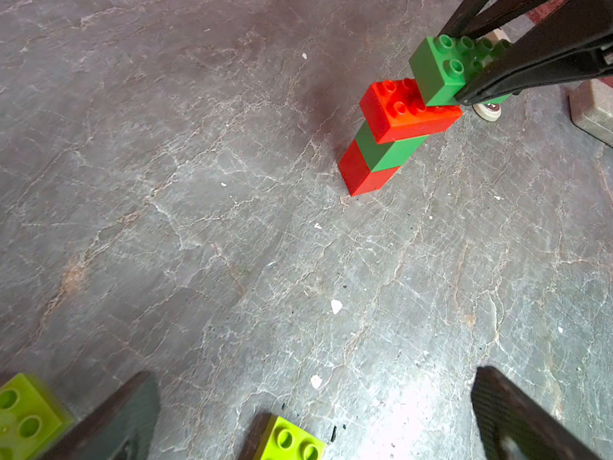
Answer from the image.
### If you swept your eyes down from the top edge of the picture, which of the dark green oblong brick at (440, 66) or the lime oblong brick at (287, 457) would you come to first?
the dark green oblong brick

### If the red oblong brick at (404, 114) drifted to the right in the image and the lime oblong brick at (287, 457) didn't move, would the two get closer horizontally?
no

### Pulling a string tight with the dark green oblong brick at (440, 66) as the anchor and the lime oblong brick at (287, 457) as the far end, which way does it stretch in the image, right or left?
left

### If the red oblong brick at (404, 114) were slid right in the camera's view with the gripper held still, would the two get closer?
no

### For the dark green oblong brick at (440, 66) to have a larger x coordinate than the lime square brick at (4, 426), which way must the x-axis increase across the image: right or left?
right

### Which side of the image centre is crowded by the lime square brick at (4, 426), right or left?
left

